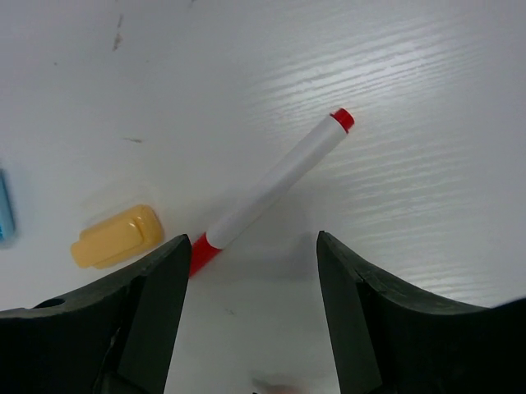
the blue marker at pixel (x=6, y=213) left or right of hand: Left.
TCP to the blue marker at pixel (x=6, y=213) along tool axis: 3.1 centimeters.
